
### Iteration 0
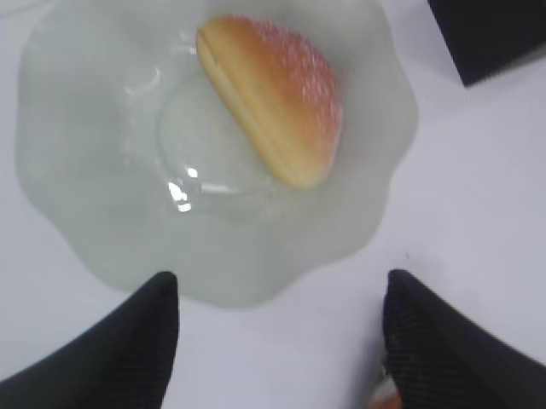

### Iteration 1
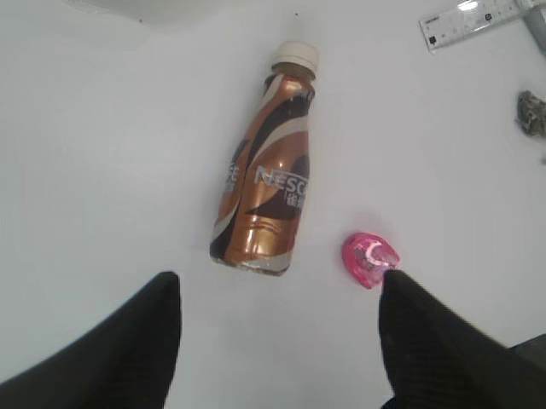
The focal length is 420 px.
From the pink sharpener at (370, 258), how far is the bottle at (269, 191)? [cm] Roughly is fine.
11cm.
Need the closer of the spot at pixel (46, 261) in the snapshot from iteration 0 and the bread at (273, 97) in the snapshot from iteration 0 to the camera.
The bread at (273, 97) in the snapshot from iteration 0.
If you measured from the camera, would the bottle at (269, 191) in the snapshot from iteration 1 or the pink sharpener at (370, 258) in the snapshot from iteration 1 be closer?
The bottle.
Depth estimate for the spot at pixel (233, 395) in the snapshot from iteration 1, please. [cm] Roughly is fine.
32cm.
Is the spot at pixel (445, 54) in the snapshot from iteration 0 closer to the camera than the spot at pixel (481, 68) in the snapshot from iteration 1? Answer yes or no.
Yes.
